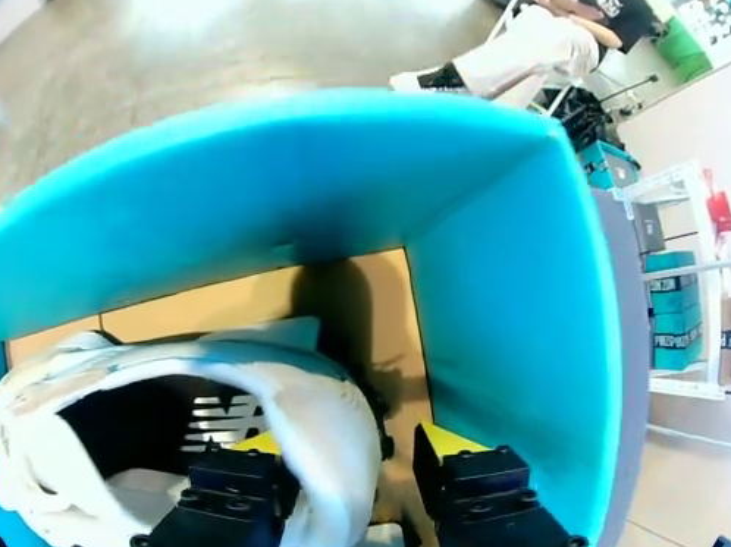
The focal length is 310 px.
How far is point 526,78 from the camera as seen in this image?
28.30 inches

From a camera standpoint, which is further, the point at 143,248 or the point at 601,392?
the point at 143,248

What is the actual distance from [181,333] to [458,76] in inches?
37.90

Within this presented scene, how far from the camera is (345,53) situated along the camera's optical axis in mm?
1173

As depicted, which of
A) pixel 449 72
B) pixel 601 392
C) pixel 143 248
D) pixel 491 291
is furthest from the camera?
pixel 449 72

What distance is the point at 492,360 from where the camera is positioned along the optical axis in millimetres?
116

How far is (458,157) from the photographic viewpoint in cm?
7.8

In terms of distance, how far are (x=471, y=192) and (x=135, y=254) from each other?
12.3 centimetres

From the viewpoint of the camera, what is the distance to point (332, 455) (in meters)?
0.069

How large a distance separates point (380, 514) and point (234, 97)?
1.352 metres

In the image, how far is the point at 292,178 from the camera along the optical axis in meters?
0.074

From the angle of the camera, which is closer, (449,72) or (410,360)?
(410,360)

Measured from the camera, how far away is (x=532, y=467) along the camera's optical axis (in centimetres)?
8.9

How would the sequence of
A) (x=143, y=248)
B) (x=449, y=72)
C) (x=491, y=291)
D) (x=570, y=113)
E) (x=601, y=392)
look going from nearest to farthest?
(x=601, y=392) < (x=143, y=248) < (x=491, y=291) < (x=449, y=72) < (x=570, y=113)

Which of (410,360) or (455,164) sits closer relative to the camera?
(455,164)

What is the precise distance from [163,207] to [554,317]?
4.45 inches

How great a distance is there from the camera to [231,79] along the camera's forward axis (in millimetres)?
1042

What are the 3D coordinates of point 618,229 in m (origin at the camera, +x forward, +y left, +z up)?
(0.266, -0.290, 0.062)

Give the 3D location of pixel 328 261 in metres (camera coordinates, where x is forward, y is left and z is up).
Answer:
(0.185, 0.022, 0.007)

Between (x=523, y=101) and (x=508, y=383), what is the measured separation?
1.037m

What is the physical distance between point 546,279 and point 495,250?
0.027m

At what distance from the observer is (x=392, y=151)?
0.071 m

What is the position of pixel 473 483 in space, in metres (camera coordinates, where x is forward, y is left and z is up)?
(0.067, -0.031, -0.057)
